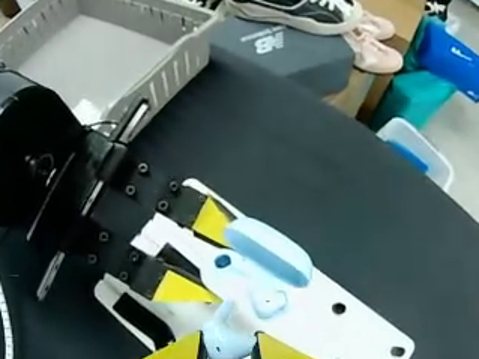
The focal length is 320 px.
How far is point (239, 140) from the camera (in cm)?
35.7
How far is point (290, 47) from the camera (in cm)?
57.2
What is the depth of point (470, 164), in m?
1.200
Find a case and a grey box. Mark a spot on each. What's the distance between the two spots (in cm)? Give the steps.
Case: pixel (262, 254), depth ≈ 14.7 cm
Grey box: pixel (99, 48), depth ≈ 42.2 cm
Offset in the image plane ≈ 35.9 cm
Depth offset = 42.2 - 14.7 = 27.5 cm
Total distance = √(offset in the image plane² + depth offset²) = √(35.9² + 27.5²) = 45.2 cm
